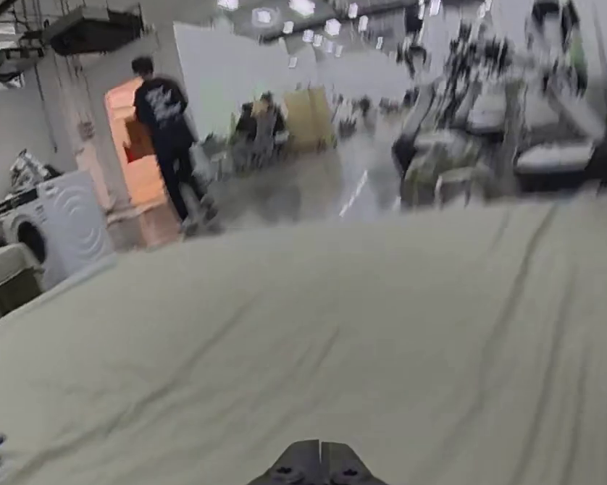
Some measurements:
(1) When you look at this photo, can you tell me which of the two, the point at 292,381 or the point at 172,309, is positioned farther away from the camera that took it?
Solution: point at 172,309
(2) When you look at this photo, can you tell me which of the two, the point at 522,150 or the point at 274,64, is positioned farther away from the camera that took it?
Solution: point at 274,64
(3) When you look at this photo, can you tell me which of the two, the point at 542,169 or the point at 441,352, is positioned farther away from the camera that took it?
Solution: point at 542,169
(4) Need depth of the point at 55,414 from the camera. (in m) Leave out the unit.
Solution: 0.484
